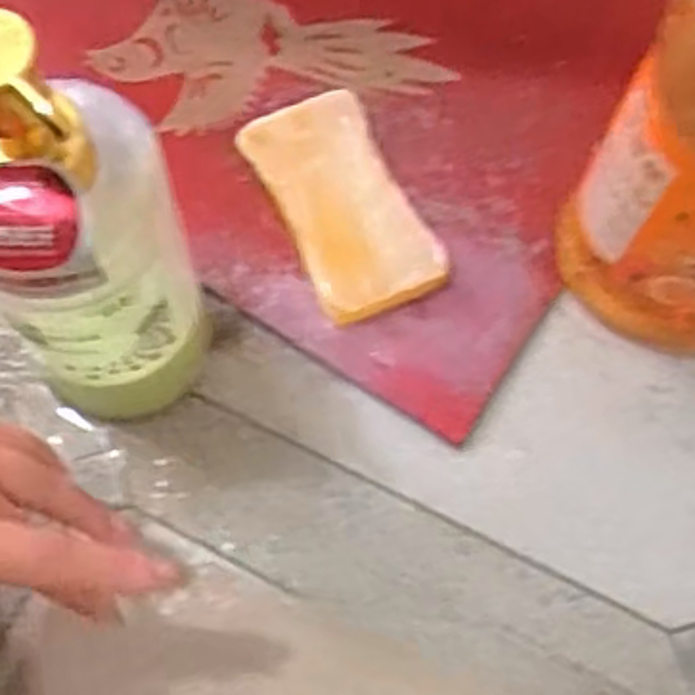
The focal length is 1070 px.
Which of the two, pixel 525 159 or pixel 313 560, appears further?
pixel 525 159

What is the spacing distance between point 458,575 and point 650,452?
0.094 m

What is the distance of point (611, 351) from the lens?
1.513ft

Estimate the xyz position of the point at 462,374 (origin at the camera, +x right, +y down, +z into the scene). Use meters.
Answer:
(0.048, 0.011, 0.454)

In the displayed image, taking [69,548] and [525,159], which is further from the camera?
[525,159]

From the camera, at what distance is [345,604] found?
16.73 inches

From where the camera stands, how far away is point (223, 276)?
0.467 meters

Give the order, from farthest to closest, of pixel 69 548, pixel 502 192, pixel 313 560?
pixel 502 192, pixel 313 560, pixel 69 548

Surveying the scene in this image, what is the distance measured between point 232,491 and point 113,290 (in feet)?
0.444

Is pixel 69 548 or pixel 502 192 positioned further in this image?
pixel 502 192

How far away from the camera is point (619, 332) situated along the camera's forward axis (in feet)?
1.523

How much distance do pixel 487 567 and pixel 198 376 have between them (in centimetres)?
14.2

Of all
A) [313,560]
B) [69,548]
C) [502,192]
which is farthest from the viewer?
[502,192]

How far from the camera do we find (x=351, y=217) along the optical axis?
46.4 cm

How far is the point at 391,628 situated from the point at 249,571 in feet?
0.196

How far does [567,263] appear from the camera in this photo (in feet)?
1.550

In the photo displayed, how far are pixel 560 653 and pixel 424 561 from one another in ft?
0.200

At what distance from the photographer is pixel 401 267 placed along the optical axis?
45.7 cm

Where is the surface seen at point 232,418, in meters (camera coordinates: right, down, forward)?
(-0.049, 0.030, 0.450)

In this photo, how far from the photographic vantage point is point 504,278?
1.546 feet

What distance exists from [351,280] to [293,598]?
133 mm

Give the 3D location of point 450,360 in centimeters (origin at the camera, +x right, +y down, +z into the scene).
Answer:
(4.4, 0.6, 45.6)

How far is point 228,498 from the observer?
44.0cm
